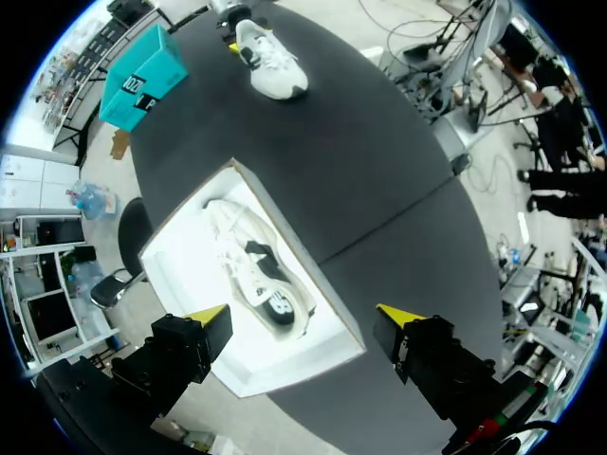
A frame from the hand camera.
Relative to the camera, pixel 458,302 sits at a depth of 35.2 centimeters.
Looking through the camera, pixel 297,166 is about 37.6 centimeters away.
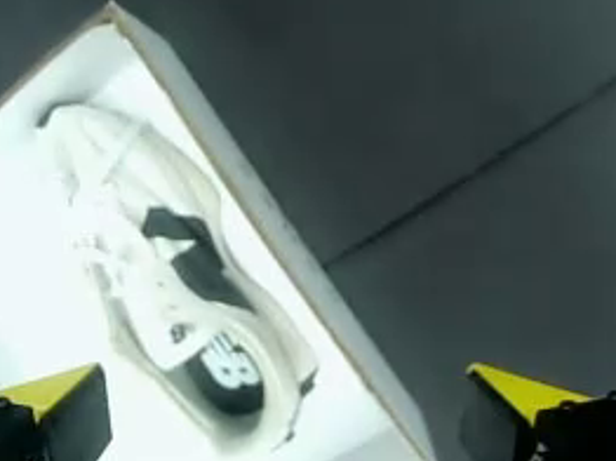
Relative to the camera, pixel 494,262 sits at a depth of 37.6 centimeters.
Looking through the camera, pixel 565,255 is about 37.3 centimeters away.
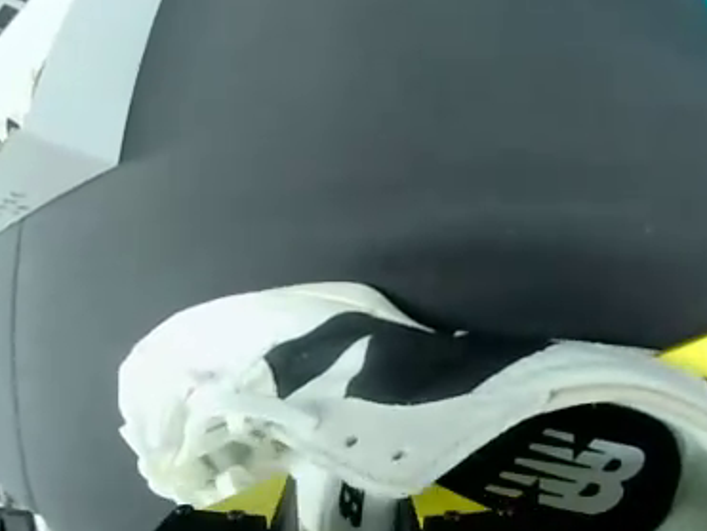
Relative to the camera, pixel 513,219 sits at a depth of 17.8 centimeters.
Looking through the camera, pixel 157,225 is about 25.9 centimeters away.
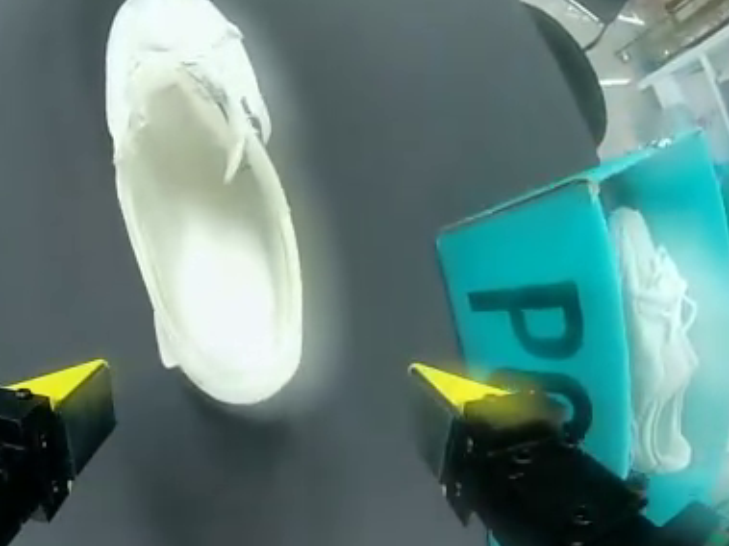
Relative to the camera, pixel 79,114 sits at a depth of 22.6 centimeters.
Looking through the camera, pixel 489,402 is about 8.9 centimeters away.
